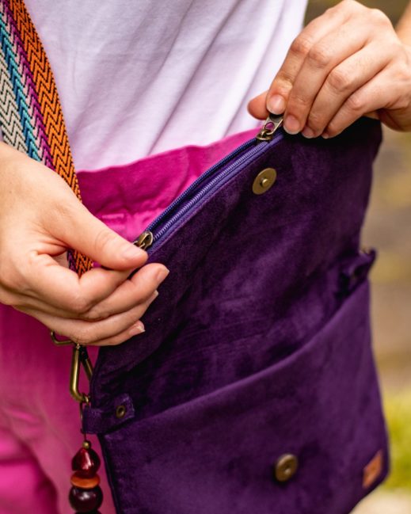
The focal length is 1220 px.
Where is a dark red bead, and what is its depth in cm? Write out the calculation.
Position in the image: (85, 462)
Endpoints: (84, 477), (87, 448)
Apparent size = sqrt((87 - 84)^2 + (477 - 448)^2) = 29 px
Physical size: about 1.7 cm
Distance = focal length * physical size / apparent size = 1220 * 1.7 / 29 = 71.5 cm
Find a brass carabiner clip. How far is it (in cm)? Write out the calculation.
Position in the image: (75, 367)
Endpoints: (69, 339), (85, 402)
Apparent size = sqrt((85 - 69)^2 + (402 - 339)^2) = 65 px
Physical size: about 3.7 cm
Distance = focal length * physical size / apparent size = 1220 * 3.7 / 65 = 69.4 cm
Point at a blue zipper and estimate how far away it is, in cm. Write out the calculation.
Position in the image: (204, 188)
Endpoints: (135, 242), (280, 130)
Apparent size = sqrt((280 - 135)^2 + (242 - 130)^2) = 183 px
Physical size: about 10.4 cm
Distance = focal length * physical size / apparent size = 1220 * 10.4 / 183 = 69.3 cm
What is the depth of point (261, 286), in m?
0.760
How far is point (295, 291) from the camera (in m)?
0.793
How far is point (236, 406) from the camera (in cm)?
75.6
